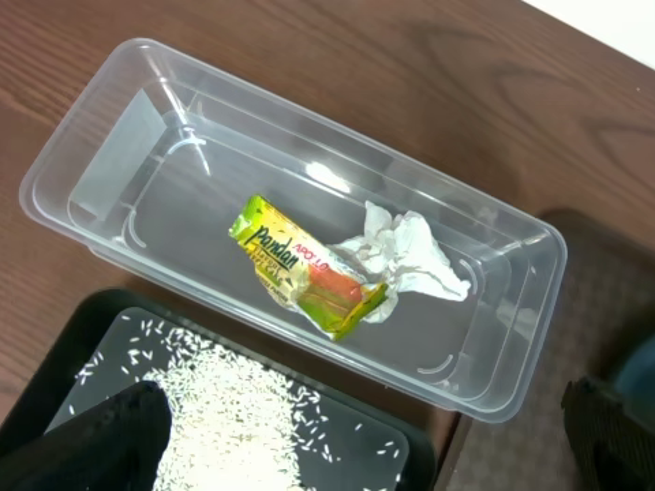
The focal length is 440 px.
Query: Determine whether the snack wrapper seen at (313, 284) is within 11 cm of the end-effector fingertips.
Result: no
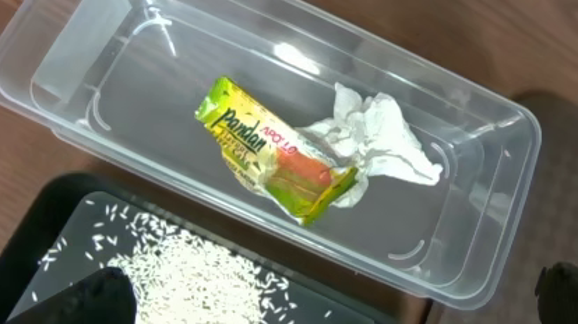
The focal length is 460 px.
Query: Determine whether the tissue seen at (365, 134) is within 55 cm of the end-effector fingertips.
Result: yes
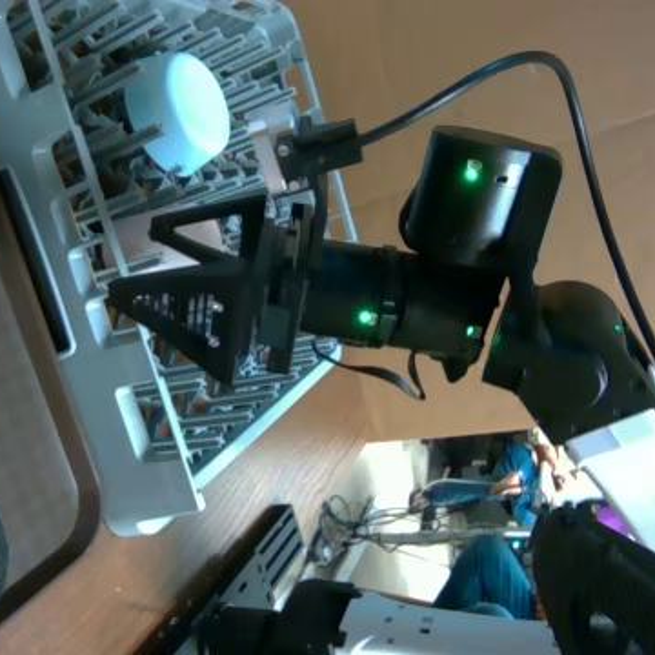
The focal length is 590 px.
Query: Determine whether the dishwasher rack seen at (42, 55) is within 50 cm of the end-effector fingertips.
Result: yes
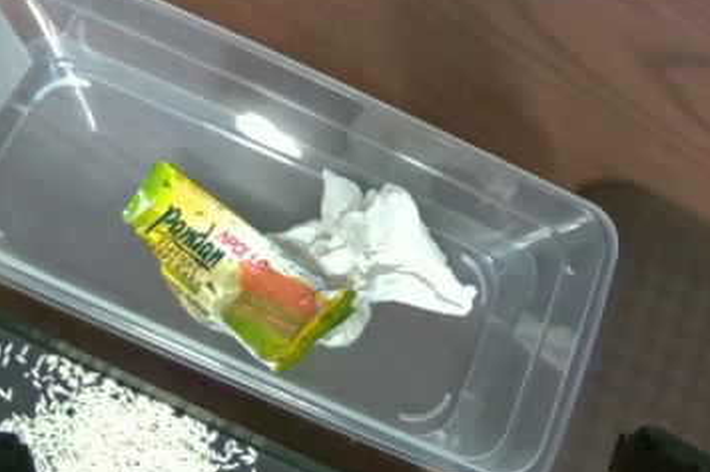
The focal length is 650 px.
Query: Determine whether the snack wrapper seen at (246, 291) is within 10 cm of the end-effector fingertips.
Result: no
